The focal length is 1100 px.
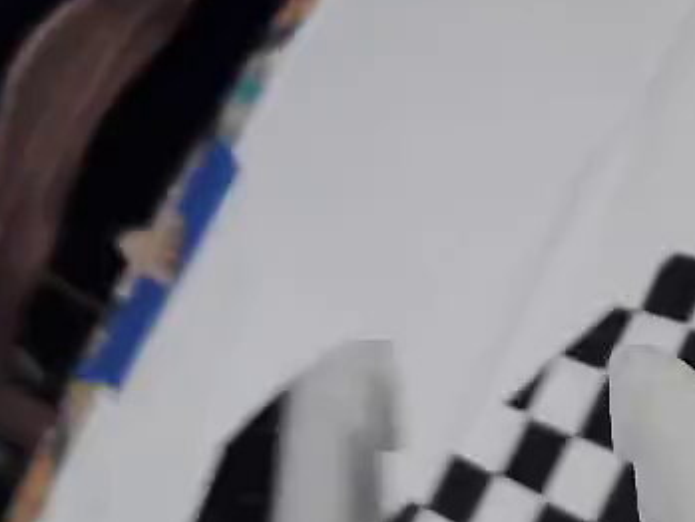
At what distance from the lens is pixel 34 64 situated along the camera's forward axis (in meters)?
0.57

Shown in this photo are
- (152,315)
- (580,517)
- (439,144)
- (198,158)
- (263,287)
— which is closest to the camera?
(580,517)

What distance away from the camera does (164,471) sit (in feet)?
1.44

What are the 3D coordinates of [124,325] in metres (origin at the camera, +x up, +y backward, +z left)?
(-0.033, -0.527, 0.112)

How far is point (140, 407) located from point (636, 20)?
270mm

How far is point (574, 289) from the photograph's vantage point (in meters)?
0.32

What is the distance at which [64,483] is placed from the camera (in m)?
0.50

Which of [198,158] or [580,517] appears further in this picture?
[198,158]

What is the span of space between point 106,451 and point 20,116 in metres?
0.20

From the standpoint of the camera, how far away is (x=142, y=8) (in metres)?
0.59

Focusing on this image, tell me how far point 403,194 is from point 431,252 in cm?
3.7

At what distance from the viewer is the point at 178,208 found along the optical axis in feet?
1.77

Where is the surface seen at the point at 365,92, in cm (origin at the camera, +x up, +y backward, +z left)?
(7.2, -46.6, -0.7)

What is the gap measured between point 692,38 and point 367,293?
14.7cm

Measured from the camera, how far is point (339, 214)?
0.44 metres

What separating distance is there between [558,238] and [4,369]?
381mm

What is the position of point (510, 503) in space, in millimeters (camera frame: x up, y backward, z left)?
(-69, -302, -45)

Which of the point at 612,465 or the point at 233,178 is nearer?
the point at 612,465

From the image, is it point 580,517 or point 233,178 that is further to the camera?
point 233,178

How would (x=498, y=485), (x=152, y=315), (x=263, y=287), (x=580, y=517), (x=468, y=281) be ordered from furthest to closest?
1. (x=152, y=315)
2. (x=263, y=287)
3. (x=468, y=281)
4. (x=498, y=485)
5. (x=580, y=517)

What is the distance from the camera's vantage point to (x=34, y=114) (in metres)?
0.57

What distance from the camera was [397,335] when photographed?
374 millimetres

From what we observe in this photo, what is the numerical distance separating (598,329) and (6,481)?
0.77m
